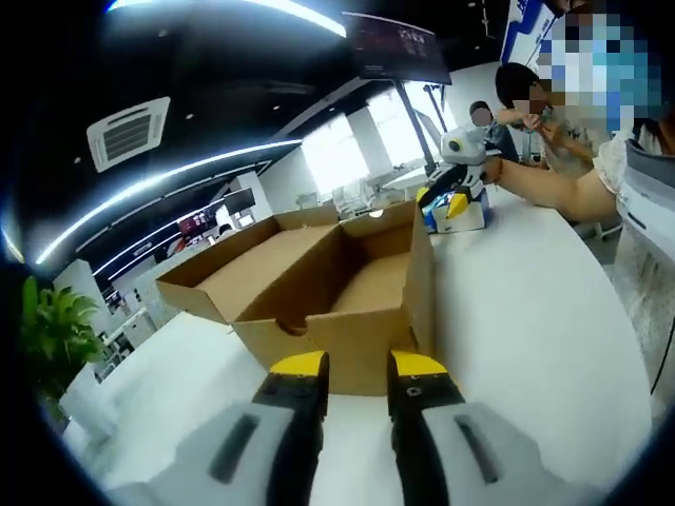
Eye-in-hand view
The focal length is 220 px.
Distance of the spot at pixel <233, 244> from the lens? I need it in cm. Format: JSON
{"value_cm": 34.8}

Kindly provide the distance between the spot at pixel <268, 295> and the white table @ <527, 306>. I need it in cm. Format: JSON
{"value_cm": 26.4}

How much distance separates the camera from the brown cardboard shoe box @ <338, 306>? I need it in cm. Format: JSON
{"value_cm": 30.9}

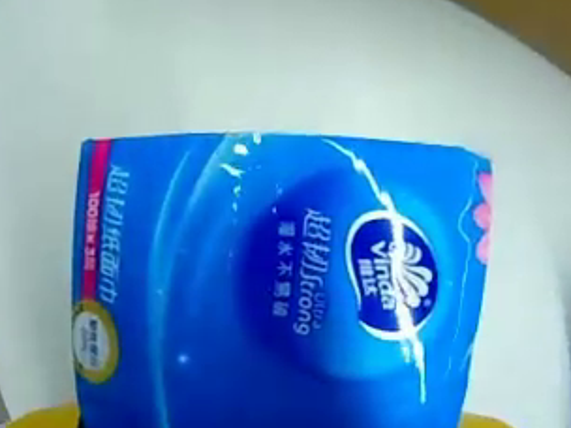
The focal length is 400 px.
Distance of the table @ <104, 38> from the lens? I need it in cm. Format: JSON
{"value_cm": 14.9}

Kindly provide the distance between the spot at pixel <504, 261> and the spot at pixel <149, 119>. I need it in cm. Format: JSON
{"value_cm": 14.6}

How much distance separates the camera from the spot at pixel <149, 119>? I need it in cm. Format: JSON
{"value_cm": 14.3}

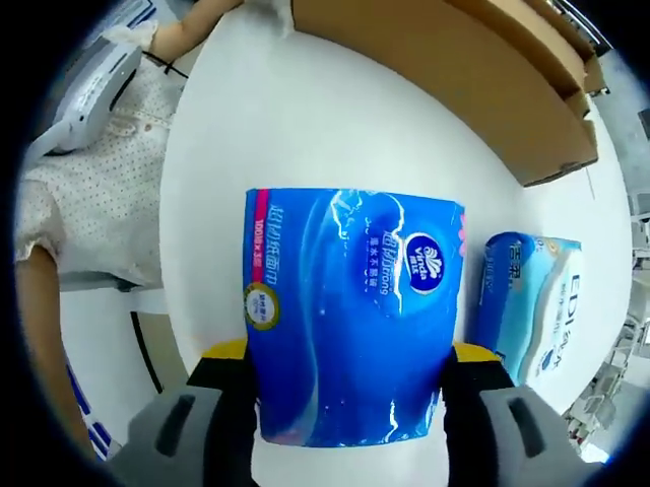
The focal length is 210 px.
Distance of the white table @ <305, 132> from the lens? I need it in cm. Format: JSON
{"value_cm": 13.9}

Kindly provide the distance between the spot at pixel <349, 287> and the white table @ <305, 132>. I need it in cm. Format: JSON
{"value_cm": 12.4}

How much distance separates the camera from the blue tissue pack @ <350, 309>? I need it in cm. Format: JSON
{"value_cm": 6.8}

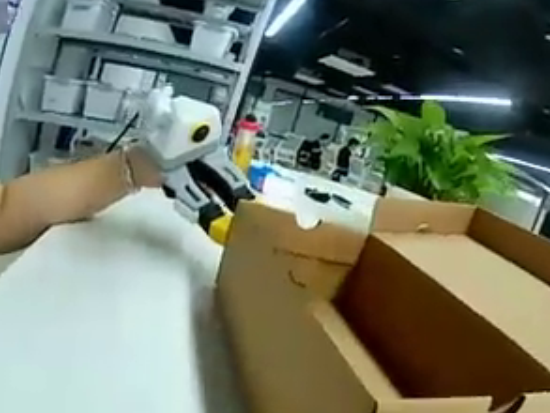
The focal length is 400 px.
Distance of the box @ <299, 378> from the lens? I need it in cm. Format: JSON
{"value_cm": 17.4}

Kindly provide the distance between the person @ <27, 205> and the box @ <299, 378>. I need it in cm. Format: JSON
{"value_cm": 42.1}

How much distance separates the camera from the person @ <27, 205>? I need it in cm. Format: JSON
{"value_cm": 42.8}

